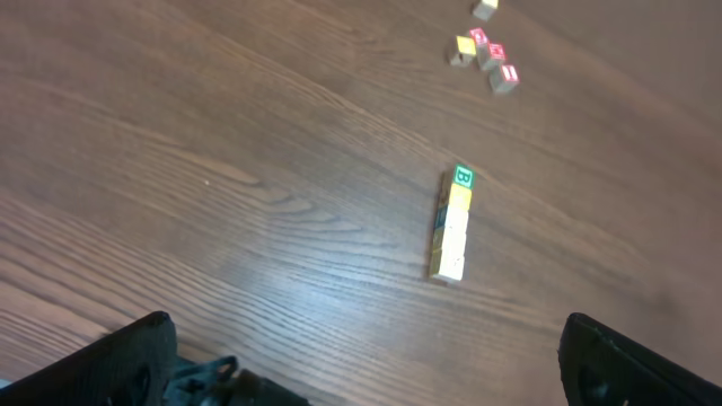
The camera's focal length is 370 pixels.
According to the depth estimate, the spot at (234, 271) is 39 cm from the camera.
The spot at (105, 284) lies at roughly 35 cm from the camera.
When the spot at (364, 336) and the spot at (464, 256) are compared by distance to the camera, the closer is the spot at (364, 336).
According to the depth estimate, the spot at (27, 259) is 34 cm from the camera.
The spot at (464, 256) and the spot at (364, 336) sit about 17 cm from each other.
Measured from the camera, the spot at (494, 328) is 46 cm away.
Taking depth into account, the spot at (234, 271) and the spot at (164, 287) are 7 cm apart.
